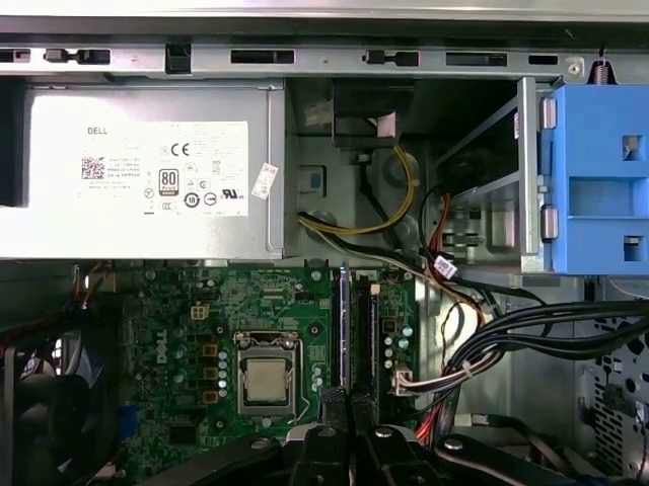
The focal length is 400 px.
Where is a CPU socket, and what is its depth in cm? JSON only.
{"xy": [267, 354], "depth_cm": 31.3}
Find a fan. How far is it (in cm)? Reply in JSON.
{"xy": [59, 417], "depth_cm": 20.9}
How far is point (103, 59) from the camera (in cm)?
16.9
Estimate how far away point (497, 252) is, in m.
0.327
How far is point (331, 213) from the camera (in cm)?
33.0
